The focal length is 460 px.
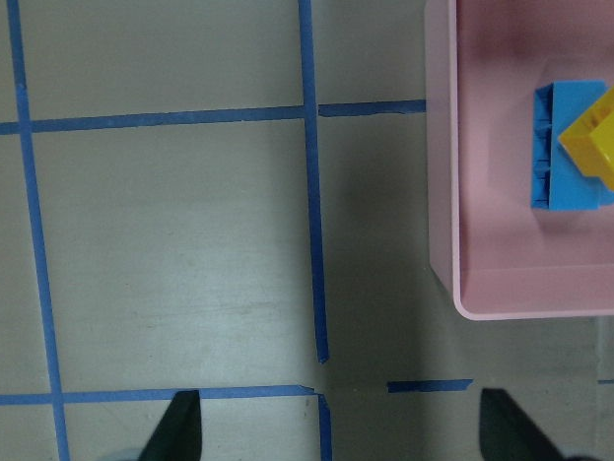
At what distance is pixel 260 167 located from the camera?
0.379m

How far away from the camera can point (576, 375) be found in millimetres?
393

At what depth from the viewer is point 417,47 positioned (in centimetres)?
36.5

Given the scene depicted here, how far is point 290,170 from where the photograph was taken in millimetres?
379

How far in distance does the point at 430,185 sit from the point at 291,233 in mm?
120

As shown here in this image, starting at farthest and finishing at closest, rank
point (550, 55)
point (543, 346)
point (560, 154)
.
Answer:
1. point (543, 346)
2. point (550, 55)
3. point (560, 154)

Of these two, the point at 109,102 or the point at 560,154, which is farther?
the point at 109,102

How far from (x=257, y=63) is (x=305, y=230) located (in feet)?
0.462

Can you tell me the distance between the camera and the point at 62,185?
38.6 centimetres

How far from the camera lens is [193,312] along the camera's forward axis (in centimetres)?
39.6

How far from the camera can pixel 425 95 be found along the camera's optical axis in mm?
369

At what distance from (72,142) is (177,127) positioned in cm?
9.0

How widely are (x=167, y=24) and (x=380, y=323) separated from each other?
30.4cm

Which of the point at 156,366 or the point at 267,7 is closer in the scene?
the point at 267,7

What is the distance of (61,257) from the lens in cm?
39.3

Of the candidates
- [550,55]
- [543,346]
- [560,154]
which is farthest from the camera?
[543,346]

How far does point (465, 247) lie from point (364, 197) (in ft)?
0.310

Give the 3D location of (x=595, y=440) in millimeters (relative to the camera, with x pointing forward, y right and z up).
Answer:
(399, 254, -185)

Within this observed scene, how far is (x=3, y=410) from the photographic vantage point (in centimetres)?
41.1

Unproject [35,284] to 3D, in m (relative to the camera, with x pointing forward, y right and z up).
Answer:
(0.396, -0.235, -0.047)

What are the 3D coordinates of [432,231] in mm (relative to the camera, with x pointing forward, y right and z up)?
(369, 101, -1)

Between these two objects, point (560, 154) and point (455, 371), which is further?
point (455, 371)

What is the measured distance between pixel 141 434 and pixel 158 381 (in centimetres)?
5.3
